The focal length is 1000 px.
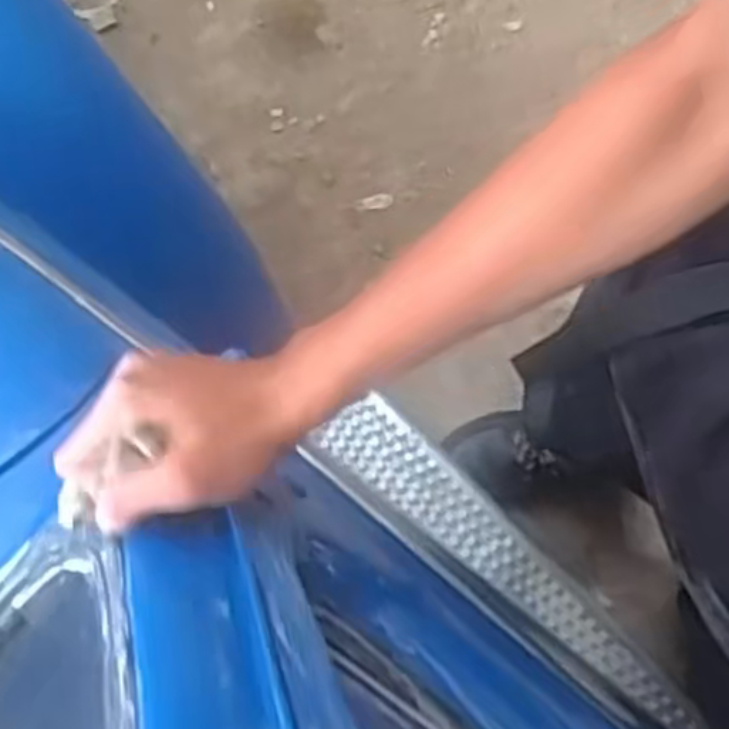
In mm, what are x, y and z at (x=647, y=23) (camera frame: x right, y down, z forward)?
(440, -535, 1572)

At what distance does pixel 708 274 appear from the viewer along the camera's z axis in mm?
514

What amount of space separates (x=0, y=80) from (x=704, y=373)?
2.394 feet

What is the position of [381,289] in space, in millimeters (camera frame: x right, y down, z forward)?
(7, -36, 466)

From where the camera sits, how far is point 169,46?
60.73 inches

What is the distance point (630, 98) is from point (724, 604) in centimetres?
27.9

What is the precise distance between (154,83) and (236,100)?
0.137 metres

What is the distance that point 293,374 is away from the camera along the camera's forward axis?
0.477 meters

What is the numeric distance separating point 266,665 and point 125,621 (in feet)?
0.207

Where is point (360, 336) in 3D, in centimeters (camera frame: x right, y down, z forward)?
(-0.3, -1.5, 46.5)

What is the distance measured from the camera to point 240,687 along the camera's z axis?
1.295 ft

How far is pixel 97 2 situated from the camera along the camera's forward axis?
1546 millimetres

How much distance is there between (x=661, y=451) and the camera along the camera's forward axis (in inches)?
22.61

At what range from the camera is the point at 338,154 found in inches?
60.37

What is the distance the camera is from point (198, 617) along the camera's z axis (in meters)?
0.428

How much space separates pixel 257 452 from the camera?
47.2 centimetres
